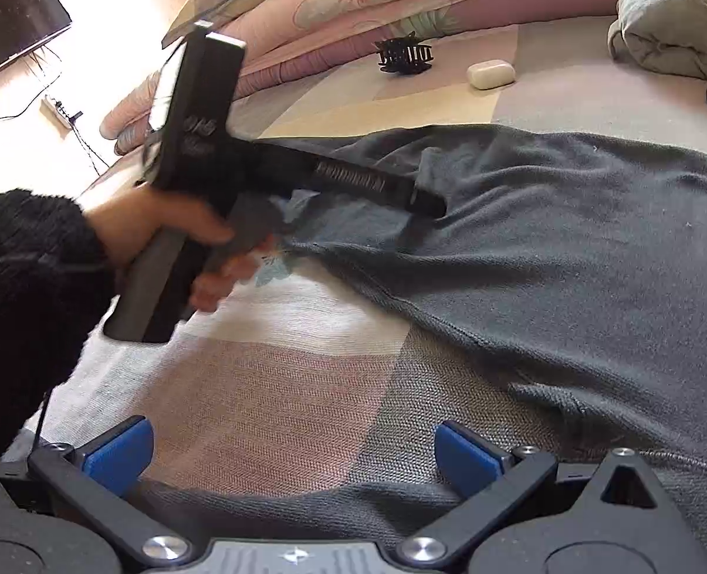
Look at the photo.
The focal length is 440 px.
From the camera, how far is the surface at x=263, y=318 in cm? around 26.5 cm
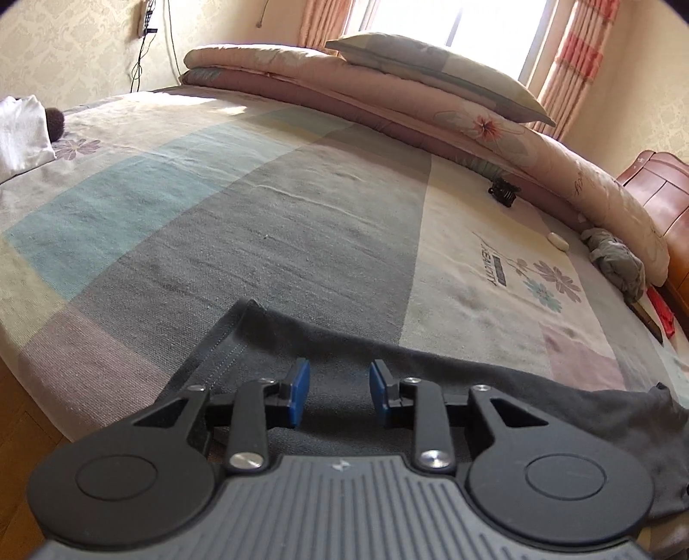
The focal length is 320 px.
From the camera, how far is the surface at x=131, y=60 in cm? around 99.9 cm
